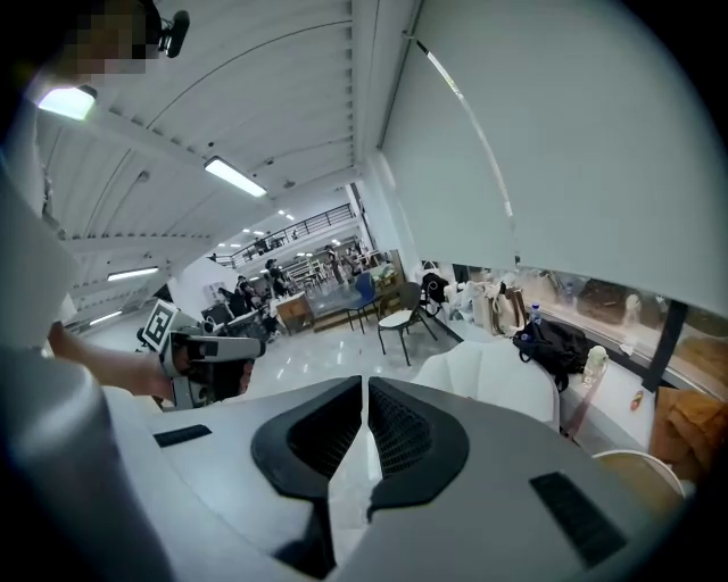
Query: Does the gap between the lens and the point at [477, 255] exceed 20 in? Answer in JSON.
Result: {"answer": true}
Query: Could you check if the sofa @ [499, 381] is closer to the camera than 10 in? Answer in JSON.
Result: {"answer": false}
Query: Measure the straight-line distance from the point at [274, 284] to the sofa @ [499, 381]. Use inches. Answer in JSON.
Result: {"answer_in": 163.3}
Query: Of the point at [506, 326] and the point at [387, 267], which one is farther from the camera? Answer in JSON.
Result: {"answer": "point at [387, 267]"}
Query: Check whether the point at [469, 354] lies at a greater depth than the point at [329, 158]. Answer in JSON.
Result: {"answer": false}
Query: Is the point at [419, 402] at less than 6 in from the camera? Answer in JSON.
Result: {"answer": true}
